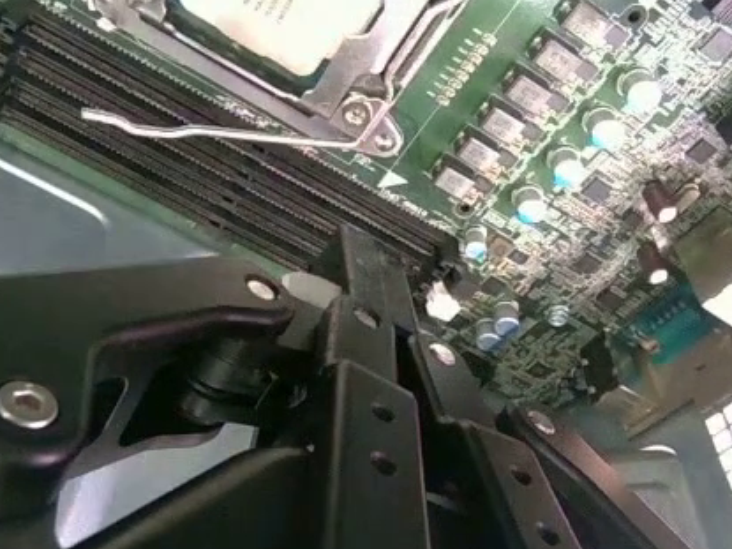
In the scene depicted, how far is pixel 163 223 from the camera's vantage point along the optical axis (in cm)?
22.1

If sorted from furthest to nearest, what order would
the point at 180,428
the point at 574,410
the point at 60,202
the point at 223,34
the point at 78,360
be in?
the point at 574,410 → the point at 60,202 → the point at 223,34 → the point at 180,428 → the point at 78,360

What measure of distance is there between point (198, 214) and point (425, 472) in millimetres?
139

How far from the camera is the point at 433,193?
212 mm

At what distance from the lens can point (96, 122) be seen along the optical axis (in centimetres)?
19.9

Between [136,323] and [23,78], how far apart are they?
0.136 meters

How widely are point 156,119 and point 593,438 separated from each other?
0.174 m

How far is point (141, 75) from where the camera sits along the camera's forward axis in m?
0.189

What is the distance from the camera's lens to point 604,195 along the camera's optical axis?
20.8 cm

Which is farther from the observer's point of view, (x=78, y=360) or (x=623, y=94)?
(x=623, y=94)

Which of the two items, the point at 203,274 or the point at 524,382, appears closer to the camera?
the point at 203,274

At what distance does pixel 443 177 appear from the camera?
20.0 cm

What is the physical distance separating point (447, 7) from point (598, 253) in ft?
0.301

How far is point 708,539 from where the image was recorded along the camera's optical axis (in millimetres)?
188

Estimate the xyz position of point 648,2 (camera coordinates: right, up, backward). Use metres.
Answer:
(0.068, 0.065, -0.176)

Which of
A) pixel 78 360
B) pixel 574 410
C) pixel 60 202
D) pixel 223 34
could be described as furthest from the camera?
pixel 574 410

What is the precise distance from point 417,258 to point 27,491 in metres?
0.167

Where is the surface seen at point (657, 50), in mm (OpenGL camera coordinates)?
(73, 56, -183)

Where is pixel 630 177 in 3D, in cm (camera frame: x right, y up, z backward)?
(7.5, 2.7, -20.5)

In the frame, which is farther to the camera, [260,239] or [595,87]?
[260,239]

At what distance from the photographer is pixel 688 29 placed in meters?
0.179

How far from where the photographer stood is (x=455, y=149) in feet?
0.650

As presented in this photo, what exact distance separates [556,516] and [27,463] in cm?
6.3
